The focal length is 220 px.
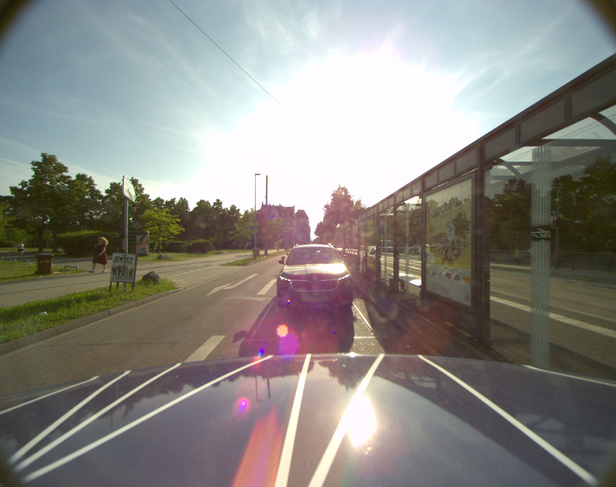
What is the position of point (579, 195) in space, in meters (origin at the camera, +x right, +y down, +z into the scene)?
(23.54, -4.38, 18.85)

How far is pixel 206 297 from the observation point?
7096mm

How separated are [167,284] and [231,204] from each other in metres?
56.7

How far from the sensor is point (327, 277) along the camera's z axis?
472 centimetres

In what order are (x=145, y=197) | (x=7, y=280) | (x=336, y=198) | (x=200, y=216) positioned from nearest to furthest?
(x=7, y=280) < (x=336, y=198) < (x=145, y=197) < (x=200, y=216)

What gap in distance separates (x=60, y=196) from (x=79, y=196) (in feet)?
13.3

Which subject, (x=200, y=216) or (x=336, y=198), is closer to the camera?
(x=336, y=198)

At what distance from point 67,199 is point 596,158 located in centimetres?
4639

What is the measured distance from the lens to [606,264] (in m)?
10.2

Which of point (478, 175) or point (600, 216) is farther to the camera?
point (600, 216)

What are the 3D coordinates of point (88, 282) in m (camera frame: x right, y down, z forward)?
(-8.93, 1.47, 8.74)

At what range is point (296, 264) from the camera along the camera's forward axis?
7.63 m

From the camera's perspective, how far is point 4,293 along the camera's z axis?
6686 millimetres

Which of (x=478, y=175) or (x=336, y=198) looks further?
(x=336, y=198)

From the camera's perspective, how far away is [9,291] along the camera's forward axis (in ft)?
22.7

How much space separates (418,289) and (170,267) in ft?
48.7

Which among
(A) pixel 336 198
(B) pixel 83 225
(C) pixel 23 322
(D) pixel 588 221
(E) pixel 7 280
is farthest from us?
(B) pixel 83 225

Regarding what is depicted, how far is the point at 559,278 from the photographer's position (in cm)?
968

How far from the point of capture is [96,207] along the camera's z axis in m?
34.3

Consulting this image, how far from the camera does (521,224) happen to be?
2256 cm

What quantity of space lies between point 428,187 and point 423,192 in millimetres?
208

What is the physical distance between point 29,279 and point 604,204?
1441 inches

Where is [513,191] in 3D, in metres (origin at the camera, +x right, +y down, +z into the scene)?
(3.94, -1.04, 4.16)
